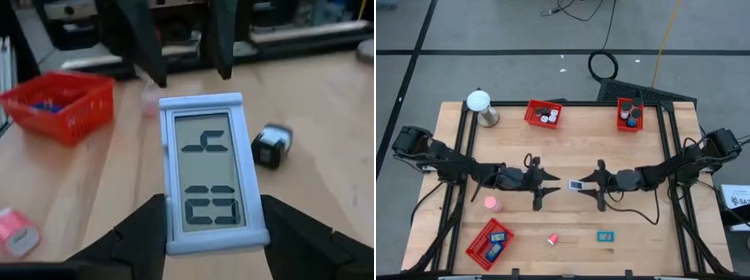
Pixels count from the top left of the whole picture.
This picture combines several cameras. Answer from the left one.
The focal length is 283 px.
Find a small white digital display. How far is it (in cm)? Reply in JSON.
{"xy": [210, 175], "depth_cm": 10.4}
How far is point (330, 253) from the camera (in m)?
0.06
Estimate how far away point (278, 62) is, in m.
0.53
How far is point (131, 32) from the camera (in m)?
0.16
